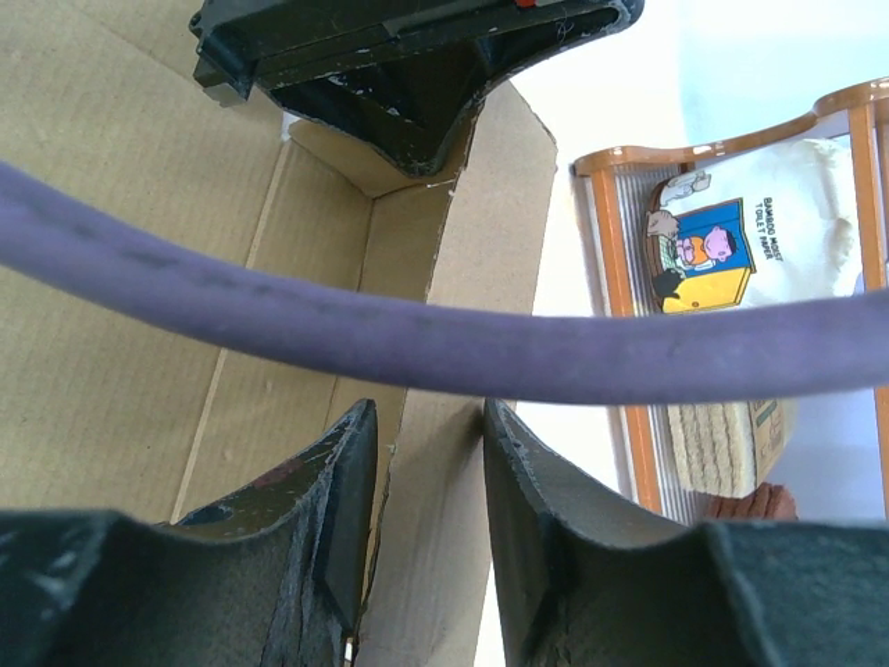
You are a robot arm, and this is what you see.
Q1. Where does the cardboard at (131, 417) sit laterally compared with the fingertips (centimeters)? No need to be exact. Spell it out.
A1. Left: nine centimetres.

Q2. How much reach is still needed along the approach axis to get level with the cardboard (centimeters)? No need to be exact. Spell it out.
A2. One centimetre.

